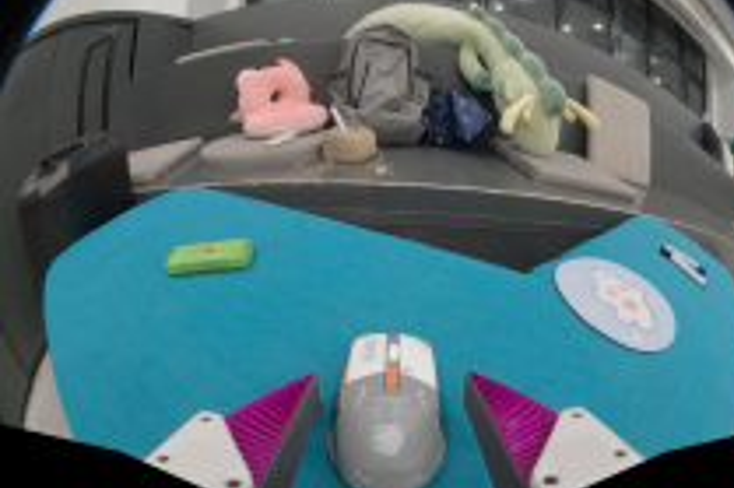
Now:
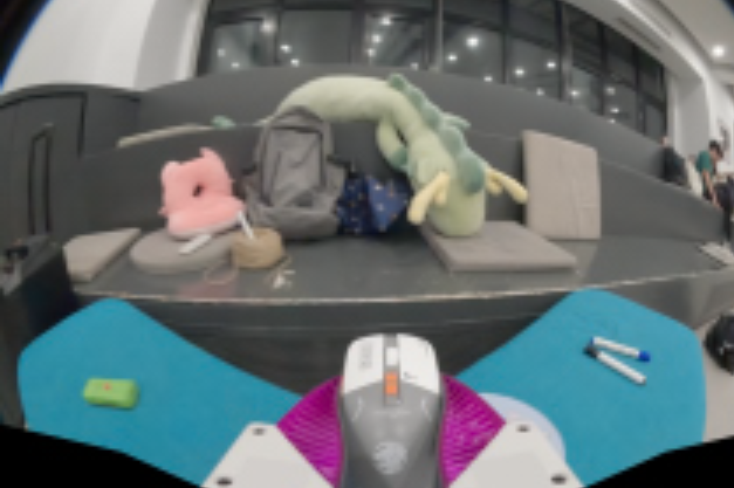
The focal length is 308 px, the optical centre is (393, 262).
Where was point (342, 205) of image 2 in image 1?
[427, 115]
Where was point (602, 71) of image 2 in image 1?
[648, 41]
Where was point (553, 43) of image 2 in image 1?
[603, 7]
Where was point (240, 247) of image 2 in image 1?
[334, 140]
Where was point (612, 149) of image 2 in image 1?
[660, 110]
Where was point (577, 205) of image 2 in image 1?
[631, 150]
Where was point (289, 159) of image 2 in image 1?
[378, 68]
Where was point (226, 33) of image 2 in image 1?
out of view
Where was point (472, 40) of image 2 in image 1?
out of view
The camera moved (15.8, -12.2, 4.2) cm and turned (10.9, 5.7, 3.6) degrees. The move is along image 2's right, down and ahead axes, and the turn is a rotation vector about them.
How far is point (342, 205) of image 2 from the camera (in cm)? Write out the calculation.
Match in image 1: (427, 115)
Lens distortion: too large to triangulate
Depth by eye ≈ 99.5 cm
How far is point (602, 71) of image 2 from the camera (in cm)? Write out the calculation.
Match in image 1: (648, 41)
Lens distortion: too large to triangulate
Depth by eye ≈ 248.0 cm
